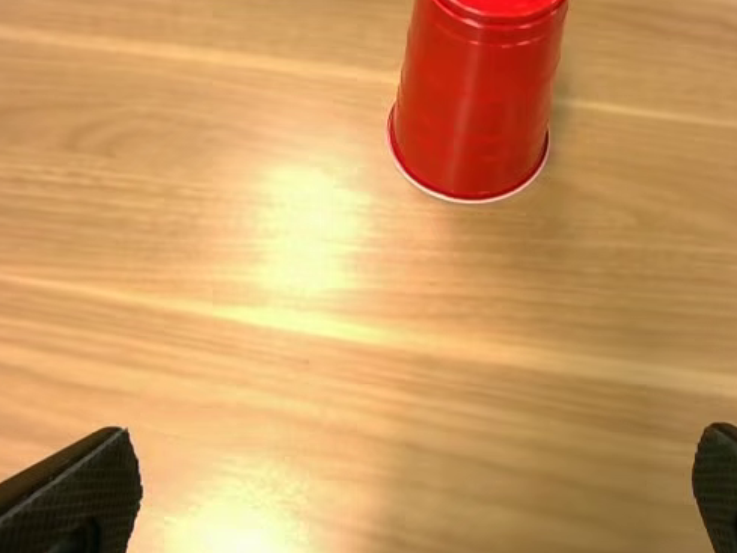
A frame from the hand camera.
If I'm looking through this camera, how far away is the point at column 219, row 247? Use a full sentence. Seen from the camera, the point at column 219, row 247 lies at a depth of 317 millimetres.
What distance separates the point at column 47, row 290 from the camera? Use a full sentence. From the look of it, the point at column 47, row 290 is 311 millimetres from the camera.
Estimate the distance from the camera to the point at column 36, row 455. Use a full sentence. The point at column 36, row 455 sits 277 millimetres from the camera.
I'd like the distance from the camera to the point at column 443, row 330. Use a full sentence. The point at column 443, row 330 is at a depth of 293 millimetres.
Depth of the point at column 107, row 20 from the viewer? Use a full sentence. Measured from the camera, the point at column 107, row 20 is 387 millimetres away.
